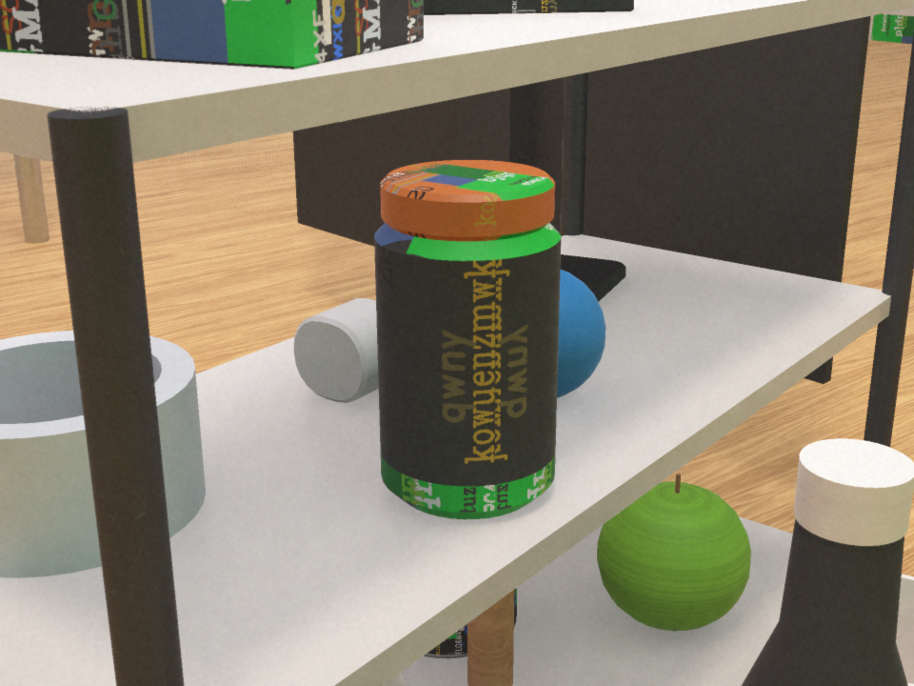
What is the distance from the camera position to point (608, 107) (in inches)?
32.94

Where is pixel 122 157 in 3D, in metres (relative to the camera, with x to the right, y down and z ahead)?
(-0.063, -0.035, 0.227)

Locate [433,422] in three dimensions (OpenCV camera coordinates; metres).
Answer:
(-0.008, 0.026, 0.396)

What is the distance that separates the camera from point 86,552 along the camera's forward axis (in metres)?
0.38

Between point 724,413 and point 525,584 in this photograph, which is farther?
point 525,584

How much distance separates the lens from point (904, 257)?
2.086ft

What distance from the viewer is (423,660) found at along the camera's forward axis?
610 mm

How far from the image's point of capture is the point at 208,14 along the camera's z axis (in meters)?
0.29

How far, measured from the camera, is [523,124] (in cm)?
88.4

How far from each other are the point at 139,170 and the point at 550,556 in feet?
4.97

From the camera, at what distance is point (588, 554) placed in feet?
2.32

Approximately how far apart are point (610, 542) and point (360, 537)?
0.811ft

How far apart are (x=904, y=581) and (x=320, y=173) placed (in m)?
0.70

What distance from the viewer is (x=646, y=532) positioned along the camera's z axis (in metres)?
0.60

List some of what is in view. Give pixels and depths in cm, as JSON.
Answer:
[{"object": "plug", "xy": [339, 351], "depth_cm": 49.9}]

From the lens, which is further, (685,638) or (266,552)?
(685,638)

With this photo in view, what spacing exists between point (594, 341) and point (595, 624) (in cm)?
21.4

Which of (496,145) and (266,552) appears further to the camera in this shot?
(496,145)
